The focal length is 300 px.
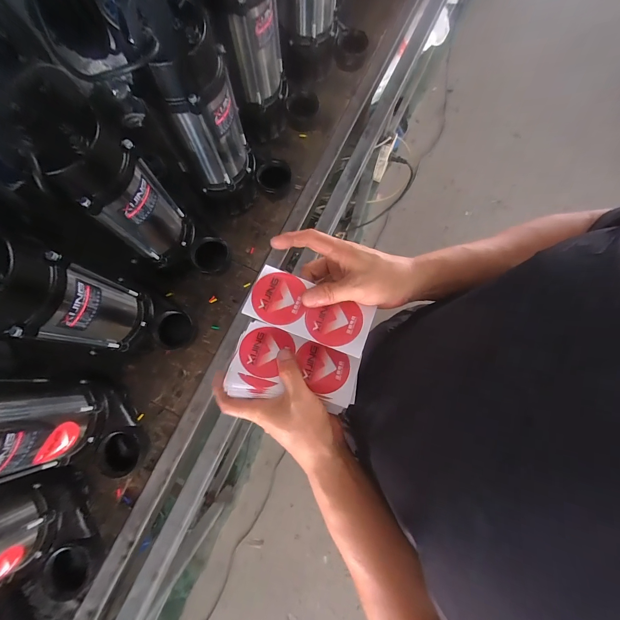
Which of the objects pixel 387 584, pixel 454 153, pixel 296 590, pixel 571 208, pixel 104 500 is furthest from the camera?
pixel 571 208

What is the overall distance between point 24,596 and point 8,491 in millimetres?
221

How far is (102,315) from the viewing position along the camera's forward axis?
1.620 feet

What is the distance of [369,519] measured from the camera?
0.306 metres

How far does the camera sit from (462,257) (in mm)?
350

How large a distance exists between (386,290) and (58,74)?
42.3cm

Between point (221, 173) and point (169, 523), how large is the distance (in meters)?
0.674

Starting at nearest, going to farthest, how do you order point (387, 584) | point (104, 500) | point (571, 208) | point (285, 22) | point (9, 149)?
1. point (387, 584)
2. point (9, 149)
3. point (104, 500)
4. point (285, 22)
5. point (571, 208)

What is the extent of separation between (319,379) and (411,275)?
0.528ft

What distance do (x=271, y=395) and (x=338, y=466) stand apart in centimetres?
10.4

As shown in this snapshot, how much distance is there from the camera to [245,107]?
0.651 m

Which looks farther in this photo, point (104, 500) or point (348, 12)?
point (348, 12)

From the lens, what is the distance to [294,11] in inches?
25.10

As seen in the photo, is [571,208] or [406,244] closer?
[406,244]

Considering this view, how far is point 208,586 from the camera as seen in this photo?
1.256 meters

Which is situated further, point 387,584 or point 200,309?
point 200,309

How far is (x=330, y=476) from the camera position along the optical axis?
308 millimetres

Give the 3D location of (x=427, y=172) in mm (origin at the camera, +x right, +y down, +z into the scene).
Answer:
(627, -734, 1617)

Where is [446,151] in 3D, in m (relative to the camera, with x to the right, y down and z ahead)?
(0.781, -0.907, 1.731)

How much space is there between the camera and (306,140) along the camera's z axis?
75.8 cm

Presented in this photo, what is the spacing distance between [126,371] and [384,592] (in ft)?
1.934

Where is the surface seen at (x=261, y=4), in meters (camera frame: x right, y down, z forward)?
(-0.081, -0.508, 0.505)

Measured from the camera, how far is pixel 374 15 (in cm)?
98.3
